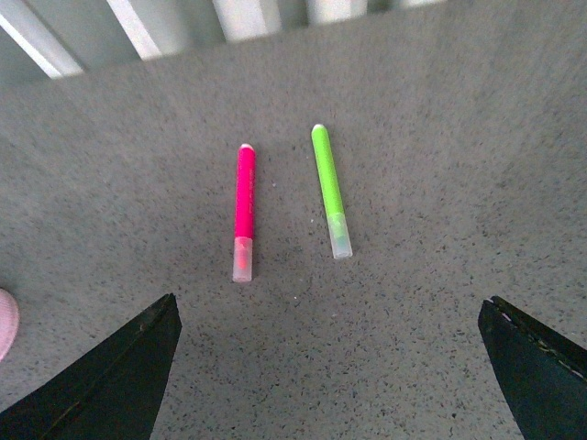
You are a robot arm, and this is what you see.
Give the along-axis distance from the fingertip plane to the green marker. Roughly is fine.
Approx. 0.21 meters
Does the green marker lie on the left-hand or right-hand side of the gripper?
Right
